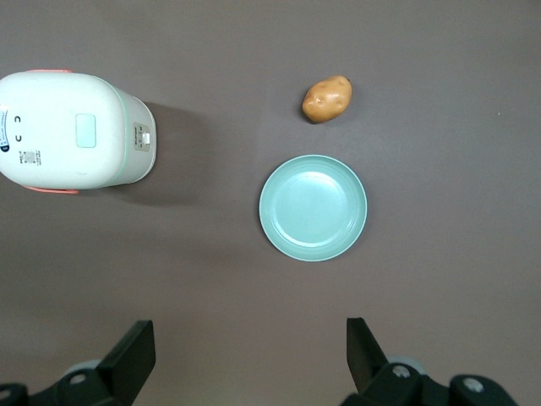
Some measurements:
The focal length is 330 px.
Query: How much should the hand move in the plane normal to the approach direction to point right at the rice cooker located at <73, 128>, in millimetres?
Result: Left by 264 millimetres, up by 117 millimetres.
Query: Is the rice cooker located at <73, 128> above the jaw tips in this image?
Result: Yes.
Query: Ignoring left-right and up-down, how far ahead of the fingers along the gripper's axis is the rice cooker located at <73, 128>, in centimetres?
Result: 29.7 centimetres.
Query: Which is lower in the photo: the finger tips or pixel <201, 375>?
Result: Pixel <201, 375>.
